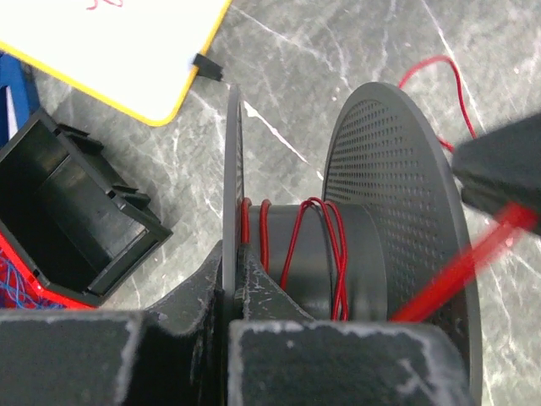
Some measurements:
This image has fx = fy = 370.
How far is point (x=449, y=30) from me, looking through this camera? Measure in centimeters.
38.6
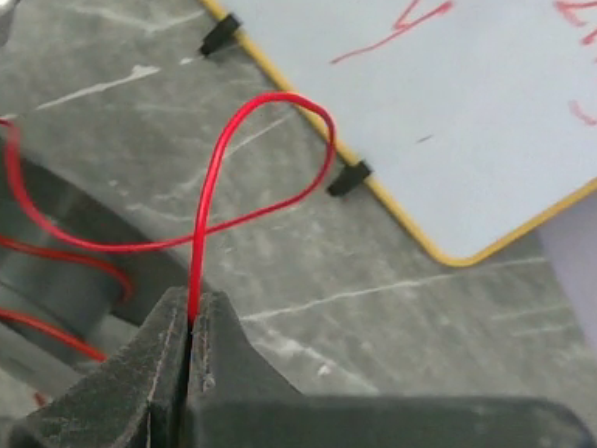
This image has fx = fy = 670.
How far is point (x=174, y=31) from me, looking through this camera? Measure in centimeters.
51.9
